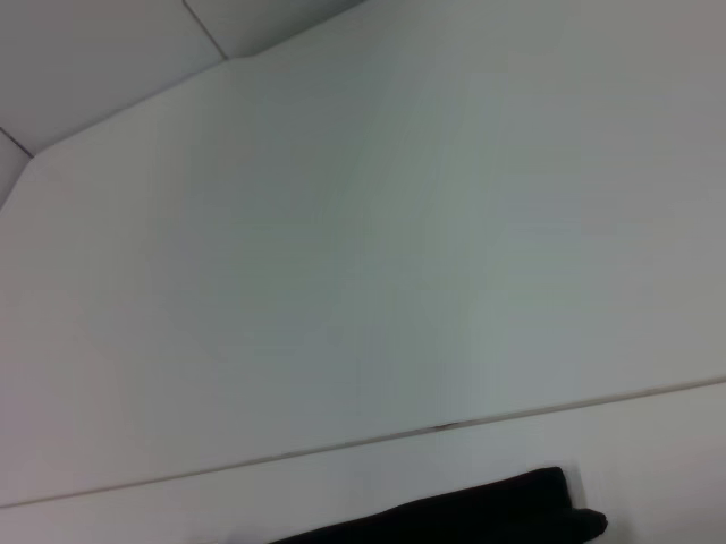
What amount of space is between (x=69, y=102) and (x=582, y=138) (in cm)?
79.9

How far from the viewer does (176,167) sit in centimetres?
81.4

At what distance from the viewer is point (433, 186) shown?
0.551m

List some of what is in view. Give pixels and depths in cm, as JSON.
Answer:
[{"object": "black shirt", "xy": [477, 523], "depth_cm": 36.0}]

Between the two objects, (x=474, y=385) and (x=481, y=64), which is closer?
(x=474, y=385)

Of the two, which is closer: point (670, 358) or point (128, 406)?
point (670, 358)

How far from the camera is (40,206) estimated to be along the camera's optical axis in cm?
95.4

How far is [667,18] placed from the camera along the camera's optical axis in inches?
21.04

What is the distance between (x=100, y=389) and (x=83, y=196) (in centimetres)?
37.7

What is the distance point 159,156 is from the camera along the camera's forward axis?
857 mm

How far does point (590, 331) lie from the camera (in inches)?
15.66

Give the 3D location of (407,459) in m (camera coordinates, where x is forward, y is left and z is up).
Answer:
(0.407, -0.022, -0.110)

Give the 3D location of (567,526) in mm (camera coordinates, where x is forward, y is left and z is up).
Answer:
(330, -94, -121)

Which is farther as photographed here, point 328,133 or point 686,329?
point 328,133

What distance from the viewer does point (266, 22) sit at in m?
0.881

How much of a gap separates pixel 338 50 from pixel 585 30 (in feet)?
1.007

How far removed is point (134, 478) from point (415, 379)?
0.236m

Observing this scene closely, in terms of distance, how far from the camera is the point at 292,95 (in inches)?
30.61
